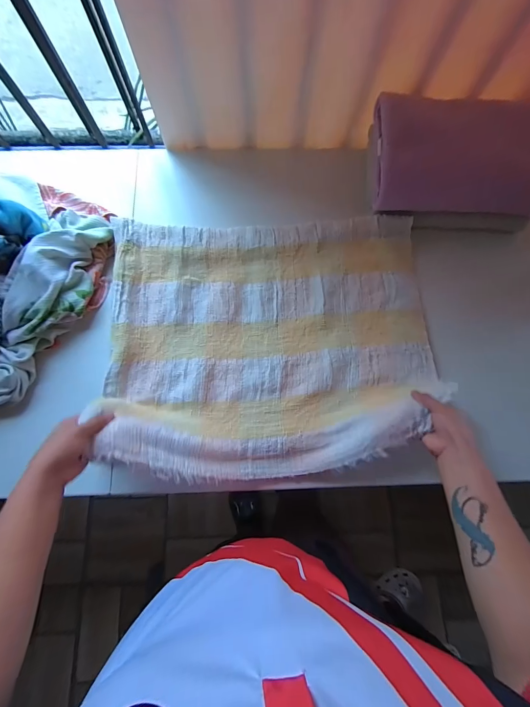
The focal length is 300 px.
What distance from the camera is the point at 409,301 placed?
2.002 ft

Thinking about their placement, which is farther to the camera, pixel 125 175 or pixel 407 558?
pixel 407 558

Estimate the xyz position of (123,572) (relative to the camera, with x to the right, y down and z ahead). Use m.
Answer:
(-0.529, 0.817, 1.124)

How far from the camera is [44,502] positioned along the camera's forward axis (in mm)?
374

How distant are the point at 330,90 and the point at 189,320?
1.789 ft

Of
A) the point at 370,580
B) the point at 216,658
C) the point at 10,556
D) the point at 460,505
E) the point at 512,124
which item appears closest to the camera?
the point at 216,658

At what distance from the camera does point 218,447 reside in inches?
20.12

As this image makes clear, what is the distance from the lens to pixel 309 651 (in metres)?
0.205

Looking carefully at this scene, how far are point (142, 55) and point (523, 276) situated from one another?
870 millimetres

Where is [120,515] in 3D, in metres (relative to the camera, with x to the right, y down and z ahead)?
(-0.555, 0.623, 1.156)

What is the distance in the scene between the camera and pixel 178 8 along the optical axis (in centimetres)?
47.6

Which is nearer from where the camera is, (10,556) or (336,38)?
(10,556)

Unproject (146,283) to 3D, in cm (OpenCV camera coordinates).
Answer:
(-23.8, -14.1, 60.3)

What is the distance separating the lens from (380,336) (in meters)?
0.590

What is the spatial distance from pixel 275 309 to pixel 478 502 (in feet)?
1.411

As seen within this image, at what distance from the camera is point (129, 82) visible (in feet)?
1.948

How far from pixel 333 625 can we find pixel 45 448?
38.1 cm

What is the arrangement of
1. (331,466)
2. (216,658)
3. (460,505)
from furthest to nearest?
(331,466) → (460,505) → (216,658)

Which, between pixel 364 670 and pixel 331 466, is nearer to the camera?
pixel 364 670

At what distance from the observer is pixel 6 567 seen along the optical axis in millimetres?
316

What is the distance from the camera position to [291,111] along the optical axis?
0.649 m

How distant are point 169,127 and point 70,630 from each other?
65.04 inches

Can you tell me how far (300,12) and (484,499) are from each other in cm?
77.3
